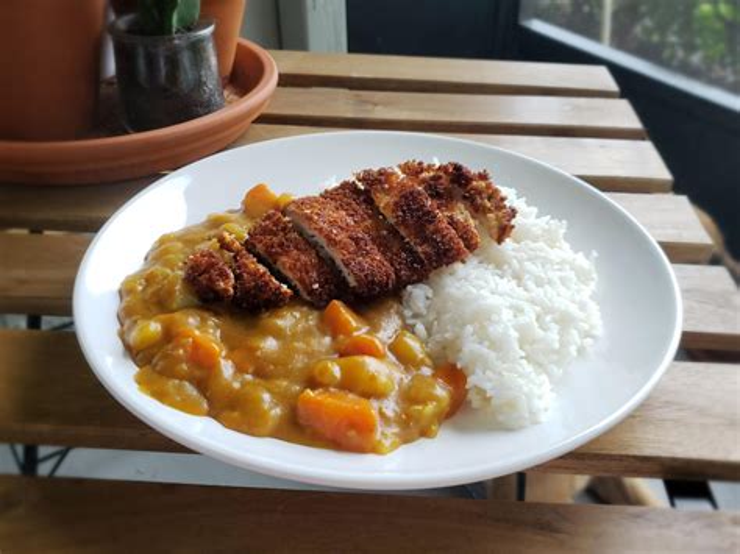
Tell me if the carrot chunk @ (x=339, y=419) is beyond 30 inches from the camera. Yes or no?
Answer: no
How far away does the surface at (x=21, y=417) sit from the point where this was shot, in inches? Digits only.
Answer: 20
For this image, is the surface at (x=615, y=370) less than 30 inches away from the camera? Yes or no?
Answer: yes
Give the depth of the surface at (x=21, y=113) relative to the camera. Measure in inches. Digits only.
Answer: 25
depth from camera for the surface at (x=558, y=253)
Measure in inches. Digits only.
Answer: 22
